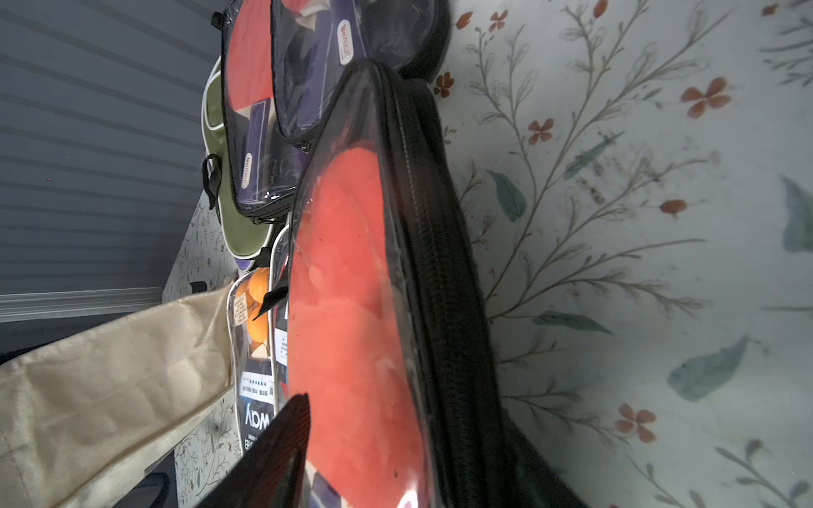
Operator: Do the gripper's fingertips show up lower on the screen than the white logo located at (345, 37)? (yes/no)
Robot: Yes.
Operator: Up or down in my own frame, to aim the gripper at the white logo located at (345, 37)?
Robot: It's up in the gripper's frame.
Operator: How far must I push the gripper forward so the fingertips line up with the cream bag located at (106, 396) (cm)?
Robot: 14.8 cm in the pointing direction.
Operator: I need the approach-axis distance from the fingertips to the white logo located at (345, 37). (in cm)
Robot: 19.3 cm in the pointing direction.
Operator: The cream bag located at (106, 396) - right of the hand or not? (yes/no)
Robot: no
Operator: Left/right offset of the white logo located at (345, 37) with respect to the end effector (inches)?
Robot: I'd say 1.5 in to the left.
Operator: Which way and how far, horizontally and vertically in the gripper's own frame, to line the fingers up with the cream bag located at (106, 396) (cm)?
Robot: You'd move 32.0 cm to the left and 18.7 cm down.
